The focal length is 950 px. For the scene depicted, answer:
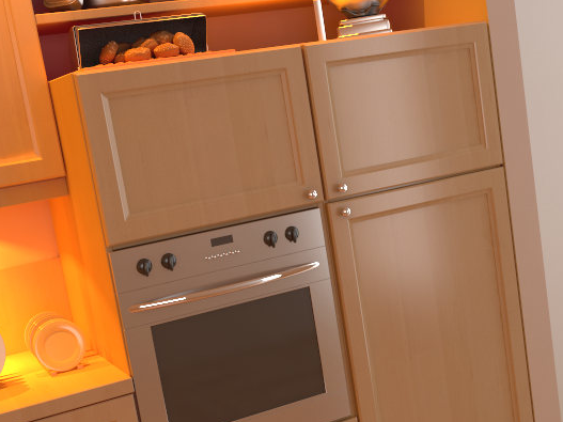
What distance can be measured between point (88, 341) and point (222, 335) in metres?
0.50

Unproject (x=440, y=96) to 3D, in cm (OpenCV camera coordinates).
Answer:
(45, -32, 267)

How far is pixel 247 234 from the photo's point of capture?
244 centimetres

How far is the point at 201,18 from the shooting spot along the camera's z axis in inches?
101

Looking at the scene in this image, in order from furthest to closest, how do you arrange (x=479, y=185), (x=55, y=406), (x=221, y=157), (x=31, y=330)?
(x=479, y=185) → (x=31, y=330) → (x=221, y=157) → (x=55, y=406)

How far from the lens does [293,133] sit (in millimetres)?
2482

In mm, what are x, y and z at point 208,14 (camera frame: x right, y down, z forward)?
(-217, -590, 2898)

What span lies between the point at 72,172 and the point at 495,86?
1219 millimetres

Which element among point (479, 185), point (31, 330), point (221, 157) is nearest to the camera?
point (221, 157)

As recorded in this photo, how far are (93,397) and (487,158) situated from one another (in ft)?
4.25

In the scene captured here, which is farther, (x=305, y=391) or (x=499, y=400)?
(x=499, y=400)

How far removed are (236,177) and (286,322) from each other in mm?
405

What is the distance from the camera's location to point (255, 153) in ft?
8.02

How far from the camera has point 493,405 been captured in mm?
2802

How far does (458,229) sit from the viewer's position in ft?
8.93

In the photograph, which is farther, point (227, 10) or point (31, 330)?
point (227, 10)

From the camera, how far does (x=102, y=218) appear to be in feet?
7.49

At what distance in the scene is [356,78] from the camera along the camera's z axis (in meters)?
2.56

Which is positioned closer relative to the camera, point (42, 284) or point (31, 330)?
point (31, 330)

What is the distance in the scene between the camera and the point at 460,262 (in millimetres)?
2728

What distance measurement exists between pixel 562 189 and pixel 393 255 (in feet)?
4.20

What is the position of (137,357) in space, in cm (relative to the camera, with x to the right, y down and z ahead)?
(-35, 36, 232)

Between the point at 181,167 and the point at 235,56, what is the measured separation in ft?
1.02
